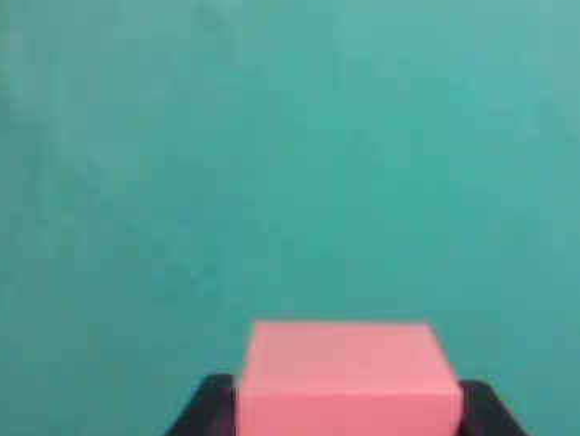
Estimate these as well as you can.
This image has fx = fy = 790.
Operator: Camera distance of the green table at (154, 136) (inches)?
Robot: 11.9 in
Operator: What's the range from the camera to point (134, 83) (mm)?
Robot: 304 mm
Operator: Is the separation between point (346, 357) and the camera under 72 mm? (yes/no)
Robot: no
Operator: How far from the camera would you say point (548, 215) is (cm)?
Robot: 26.1 cm
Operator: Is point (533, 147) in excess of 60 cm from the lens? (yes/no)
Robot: no
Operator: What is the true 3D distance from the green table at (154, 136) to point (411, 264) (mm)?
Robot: 108 mm
